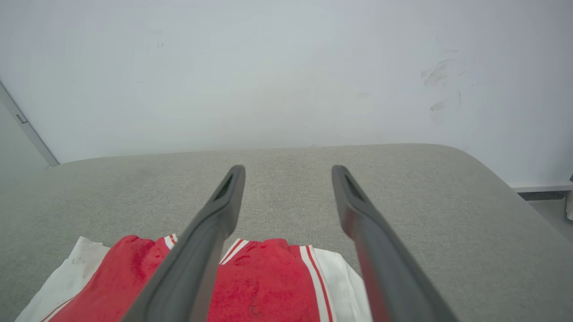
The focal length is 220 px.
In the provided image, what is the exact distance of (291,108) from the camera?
2.120 ft

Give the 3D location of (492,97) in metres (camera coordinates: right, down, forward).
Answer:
(0.570, -0.168, 0.575)

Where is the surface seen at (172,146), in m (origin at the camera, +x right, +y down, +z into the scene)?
(-0.398, -0.043, 0.760)

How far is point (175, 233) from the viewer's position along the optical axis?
312mm

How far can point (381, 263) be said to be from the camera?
0.063 m

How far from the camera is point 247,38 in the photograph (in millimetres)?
561

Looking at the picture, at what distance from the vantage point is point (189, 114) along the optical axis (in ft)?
2.258

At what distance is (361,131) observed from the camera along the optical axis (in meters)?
0.665

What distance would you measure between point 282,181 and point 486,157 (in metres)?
0.708

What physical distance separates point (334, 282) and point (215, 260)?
20.4 cm

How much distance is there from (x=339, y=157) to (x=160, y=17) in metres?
0.581

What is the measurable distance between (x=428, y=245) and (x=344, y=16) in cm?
51.7

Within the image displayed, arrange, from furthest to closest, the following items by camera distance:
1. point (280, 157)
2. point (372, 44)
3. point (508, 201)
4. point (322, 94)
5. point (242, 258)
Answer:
point (322, 94)
point (372, 44)
point (280, 157)
point (508, 201)
point (242, 258)

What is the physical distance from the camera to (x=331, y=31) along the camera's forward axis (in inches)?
21.05

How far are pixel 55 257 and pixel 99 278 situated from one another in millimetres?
129

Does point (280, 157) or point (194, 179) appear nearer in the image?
point (194, 179)

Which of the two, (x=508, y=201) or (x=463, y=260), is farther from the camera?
(x=508, y=201)

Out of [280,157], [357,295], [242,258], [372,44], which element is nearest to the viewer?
[357,295]

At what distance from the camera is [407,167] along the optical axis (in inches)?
15.88

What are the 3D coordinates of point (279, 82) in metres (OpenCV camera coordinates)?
(-0.018, -0.214, 0.610)

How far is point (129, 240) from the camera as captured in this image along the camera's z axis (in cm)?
28.4

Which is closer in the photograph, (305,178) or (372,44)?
(305,178)

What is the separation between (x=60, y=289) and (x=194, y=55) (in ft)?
1.856
